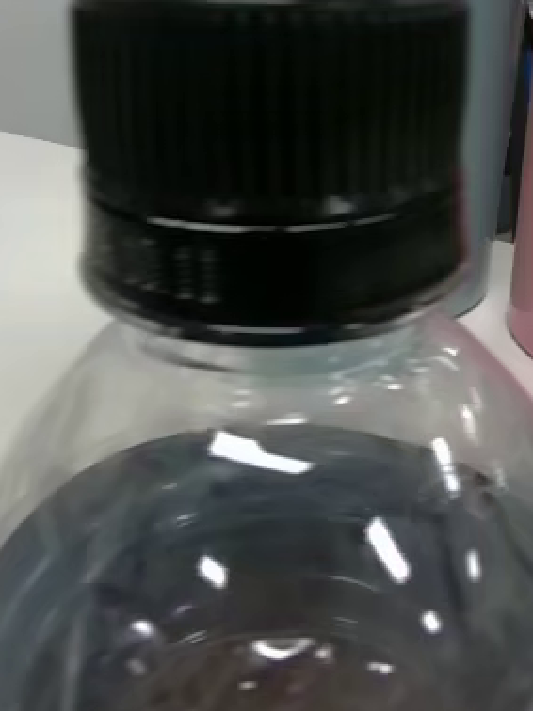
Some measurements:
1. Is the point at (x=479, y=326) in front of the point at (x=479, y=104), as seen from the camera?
no
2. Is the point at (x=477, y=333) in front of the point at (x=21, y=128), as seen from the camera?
yes
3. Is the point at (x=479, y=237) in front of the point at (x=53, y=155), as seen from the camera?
yes
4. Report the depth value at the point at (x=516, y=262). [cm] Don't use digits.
thirty-seven centimetres
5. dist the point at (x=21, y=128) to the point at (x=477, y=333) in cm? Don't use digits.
one hundred thirty-one centimetres
